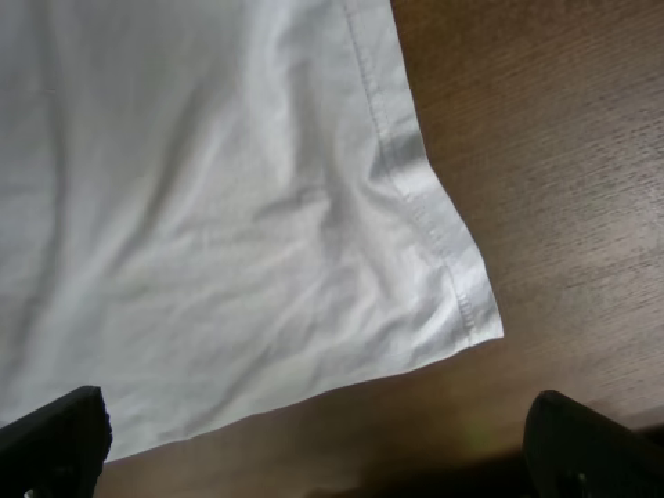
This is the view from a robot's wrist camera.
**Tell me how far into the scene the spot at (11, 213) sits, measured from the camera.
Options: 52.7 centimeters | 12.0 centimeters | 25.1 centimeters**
25.1 centimeters

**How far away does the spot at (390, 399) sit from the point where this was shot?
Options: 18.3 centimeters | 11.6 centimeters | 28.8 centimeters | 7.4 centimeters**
28.8 centimeters

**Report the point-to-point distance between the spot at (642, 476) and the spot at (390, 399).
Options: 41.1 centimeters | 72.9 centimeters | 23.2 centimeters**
23.2 centimeters

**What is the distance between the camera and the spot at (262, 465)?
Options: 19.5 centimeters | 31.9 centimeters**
31.9 centimeters

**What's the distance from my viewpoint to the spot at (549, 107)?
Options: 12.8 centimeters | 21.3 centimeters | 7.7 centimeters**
21.3 centimeters

